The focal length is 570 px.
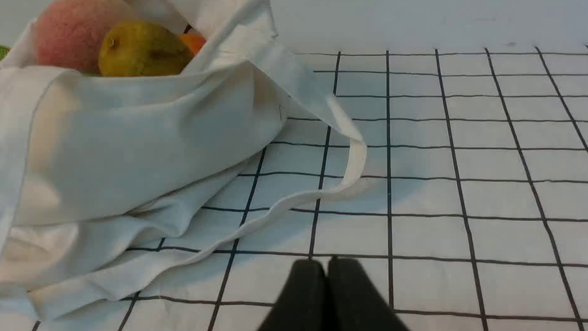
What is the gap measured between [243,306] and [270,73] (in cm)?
13.7

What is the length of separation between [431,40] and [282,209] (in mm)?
295

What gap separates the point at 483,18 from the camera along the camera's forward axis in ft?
1.790

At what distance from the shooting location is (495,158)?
0.408m

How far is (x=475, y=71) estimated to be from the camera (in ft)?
1.698

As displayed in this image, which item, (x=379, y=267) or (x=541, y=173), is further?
(x=541, y=173)

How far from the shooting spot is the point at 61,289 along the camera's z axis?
29.5cm

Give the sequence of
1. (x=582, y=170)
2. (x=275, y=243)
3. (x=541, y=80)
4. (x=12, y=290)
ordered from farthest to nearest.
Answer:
(x=541, y=80)
(x=582, y=170)
(x=275, y=243)
(x=12, y=290)

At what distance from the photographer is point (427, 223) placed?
0.352m

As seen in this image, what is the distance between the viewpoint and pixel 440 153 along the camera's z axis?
414mm

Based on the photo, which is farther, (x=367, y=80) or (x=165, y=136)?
(x=367, y=80)

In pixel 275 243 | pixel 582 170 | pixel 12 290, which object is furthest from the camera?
pixel 582 170

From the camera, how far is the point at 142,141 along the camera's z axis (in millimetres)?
310

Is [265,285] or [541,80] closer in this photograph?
[265,285]

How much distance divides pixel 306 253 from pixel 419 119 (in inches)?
6.88

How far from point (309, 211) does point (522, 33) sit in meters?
0.325

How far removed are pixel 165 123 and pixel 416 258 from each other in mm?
161

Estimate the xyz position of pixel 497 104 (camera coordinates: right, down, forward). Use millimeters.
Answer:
(168, -51, 471)

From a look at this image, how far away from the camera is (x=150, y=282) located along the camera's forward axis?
31.3cm

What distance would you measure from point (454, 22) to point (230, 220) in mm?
326

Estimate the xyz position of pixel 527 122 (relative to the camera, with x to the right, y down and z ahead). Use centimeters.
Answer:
(18.3, -3.4, 44.7)

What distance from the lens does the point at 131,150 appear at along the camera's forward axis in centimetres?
30.9

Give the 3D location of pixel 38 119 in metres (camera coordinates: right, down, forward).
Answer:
(-0.124, -0.022, 0.277)
